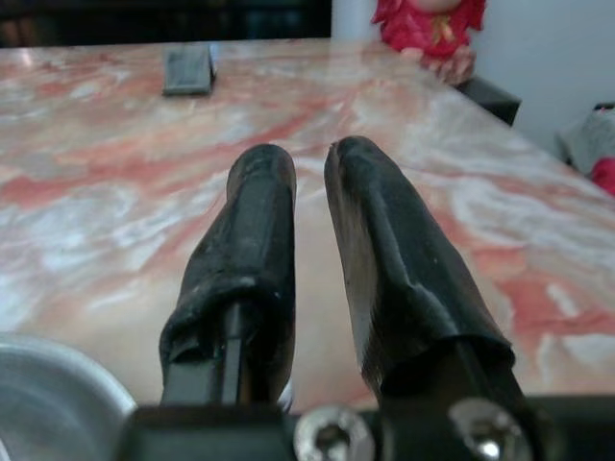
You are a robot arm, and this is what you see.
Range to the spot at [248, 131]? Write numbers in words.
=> Three hundred eighty-four millimetres.
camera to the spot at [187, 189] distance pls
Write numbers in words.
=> Two hundred ninety-six millimetres.
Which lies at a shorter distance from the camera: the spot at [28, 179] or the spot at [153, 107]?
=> The spot at [28, 179].
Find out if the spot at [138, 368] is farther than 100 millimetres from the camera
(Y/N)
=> Y.
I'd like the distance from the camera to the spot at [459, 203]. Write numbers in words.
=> Two hundred eighty-five millimetres.
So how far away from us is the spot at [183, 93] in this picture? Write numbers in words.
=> Four hundred sixty-one millimetres.
